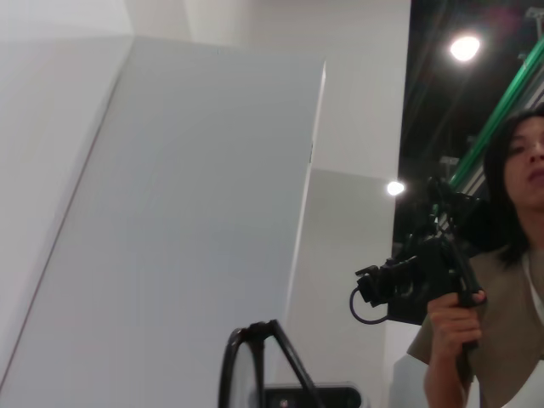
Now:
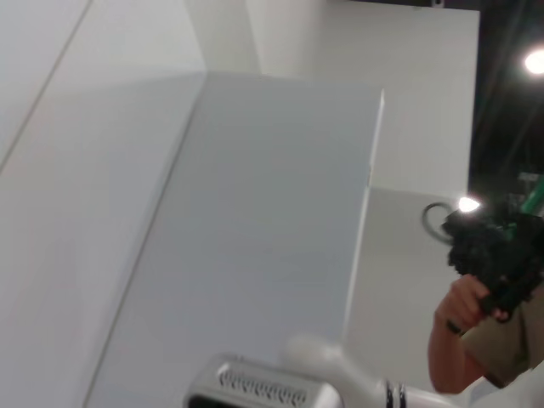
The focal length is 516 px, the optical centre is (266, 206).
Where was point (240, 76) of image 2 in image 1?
[171, 41]
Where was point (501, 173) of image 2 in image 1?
[424, 157]
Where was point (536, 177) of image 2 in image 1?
[457, 160]
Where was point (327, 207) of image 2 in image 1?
[268, 185]
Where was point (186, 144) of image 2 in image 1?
[111, 115]
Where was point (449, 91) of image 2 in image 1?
[382, 73]
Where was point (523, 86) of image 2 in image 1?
[448, 72]
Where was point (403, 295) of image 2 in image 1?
[336, 276]
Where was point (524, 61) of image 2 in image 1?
[450, 47]
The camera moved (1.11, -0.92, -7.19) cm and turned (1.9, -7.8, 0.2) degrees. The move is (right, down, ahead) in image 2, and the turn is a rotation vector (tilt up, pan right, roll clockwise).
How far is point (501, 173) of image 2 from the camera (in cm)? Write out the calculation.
Match in image 1: (424, 157)
Lens distortion: small
With the camera's turn undone = (424, 157) rotated by (-1.9, 7.8, -0.2) degrees = (504, 171)
Parallax in x = 504 - 501 = 3 px, too small to triangulate
Estimated depth ≈ 447.2 cm
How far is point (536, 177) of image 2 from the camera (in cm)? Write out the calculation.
Match in image 1: (457, 160)
Lens distortion: small
With the camera's turn undone = (457, 160) rotated by (-1.9, 7.8, -0.2) degrees = (541, 174)
Parallax in x = 541 - 536 = 5 px, too small to triangulate
Estimated depth ≈ 430.2 cm
